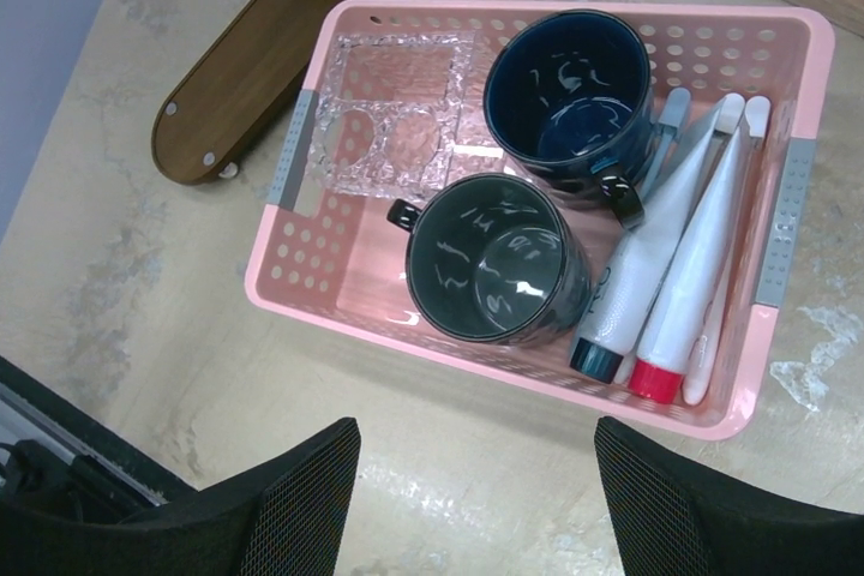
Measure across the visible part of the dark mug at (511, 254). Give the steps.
Real size ~ 9.2 cm
Edges: (408, 288), (573, 235)
Apparent size = sqrt((573 - 408)**2 + (288 - 235)**2) = 173 px
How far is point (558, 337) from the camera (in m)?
0.340
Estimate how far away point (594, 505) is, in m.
0.318
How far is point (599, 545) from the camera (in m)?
0.314
